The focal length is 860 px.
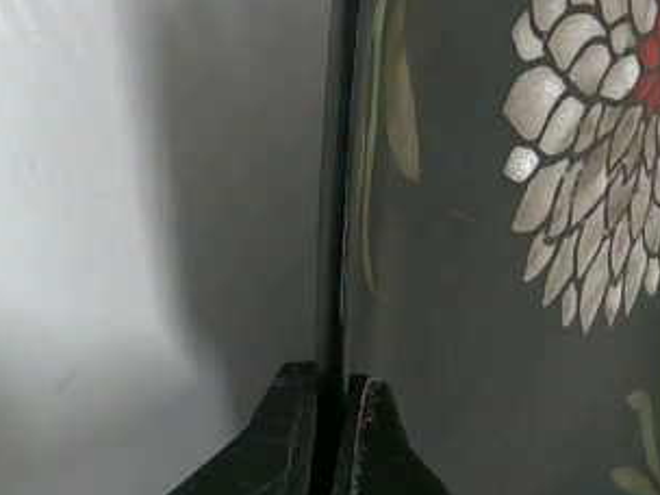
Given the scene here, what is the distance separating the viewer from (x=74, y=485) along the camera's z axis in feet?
0.47

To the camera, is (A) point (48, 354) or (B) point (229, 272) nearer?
(A) point (48, 354)

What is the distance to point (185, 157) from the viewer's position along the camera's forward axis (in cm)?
15.0

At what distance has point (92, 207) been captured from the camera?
139 millimetres

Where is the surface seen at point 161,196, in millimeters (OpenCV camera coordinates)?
(-28, -9, 148)

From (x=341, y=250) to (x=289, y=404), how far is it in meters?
0.02

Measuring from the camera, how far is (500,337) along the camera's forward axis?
188mm

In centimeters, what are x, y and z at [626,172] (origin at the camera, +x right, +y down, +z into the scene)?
(7.3, -1.8, 20.8)

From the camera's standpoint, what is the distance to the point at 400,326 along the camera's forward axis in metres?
0.16

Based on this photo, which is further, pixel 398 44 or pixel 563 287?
pixel 563 287

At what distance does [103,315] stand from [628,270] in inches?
5.62

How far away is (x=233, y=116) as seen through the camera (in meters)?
0.16

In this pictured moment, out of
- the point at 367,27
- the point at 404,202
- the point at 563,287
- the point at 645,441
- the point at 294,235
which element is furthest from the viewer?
the point at 645,441

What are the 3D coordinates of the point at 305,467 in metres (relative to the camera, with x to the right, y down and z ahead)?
(-0.003, 0.025, 0.097)

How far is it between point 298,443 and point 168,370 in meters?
0.05

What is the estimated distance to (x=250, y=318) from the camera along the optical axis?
0.537 feet

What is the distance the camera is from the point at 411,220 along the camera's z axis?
5.90 inches

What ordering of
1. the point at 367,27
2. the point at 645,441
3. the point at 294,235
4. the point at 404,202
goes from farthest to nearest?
the point at 645,441, the point at 294,235, the point at 404,202, the point at 367,27

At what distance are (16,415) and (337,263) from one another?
5.6 cm

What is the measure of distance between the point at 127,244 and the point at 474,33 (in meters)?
0.07

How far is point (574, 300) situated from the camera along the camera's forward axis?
0.21 m

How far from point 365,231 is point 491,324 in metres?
0.06

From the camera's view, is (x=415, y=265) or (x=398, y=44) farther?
(x=415, y=265)
